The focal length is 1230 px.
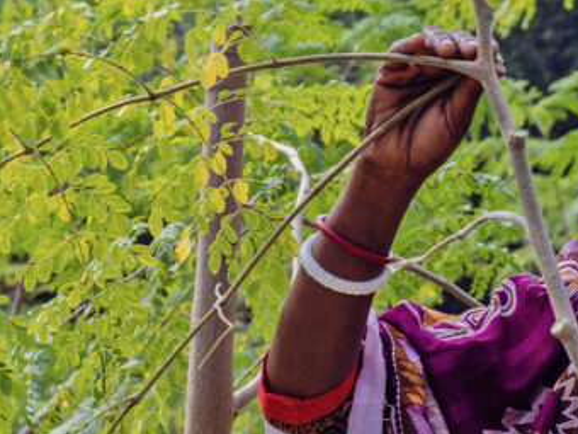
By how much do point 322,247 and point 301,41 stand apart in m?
2.43

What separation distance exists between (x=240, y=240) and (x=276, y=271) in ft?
0.60

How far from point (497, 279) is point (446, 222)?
59 centimetres

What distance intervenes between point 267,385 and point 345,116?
5.04ft

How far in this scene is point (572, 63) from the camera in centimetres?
1426

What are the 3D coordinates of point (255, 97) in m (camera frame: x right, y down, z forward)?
(-0.08, -0.28, 2.90)

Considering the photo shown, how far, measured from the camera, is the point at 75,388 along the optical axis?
2500 mm

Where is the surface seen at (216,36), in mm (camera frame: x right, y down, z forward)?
(-105, -263, 1792)

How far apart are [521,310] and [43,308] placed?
1.10m

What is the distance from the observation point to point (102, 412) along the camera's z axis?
90.0 inches

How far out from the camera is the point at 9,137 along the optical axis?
1.90 meters

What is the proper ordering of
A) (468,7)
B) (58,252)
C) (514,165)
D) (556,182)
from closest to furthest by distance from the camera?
(514,165) → (58,252) → (468,7) → (556,182)

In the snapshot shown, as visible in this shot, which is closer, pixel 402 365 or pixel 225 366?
pixel 402 365

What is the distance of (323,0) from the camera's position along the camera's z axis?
11.5 feet

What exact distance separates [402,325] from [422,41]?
55 centimetres

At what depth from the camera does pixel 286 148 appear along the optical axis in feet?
8.06

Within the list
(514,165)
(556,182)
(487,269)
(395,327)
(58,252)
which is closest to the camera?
(514,165)

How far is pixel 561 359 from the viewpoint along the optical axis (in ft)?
6.09

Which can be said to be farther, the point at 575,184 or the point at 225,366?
the point at 575,184

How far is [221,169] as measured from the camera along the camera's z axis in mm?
1849

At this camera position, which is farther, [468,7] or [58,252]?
[468,7]

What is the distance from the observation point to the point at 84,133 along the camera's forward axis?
2.15 meters

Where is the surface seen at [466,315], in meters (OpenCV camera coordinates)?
(0.29, 0.16, 2.02)
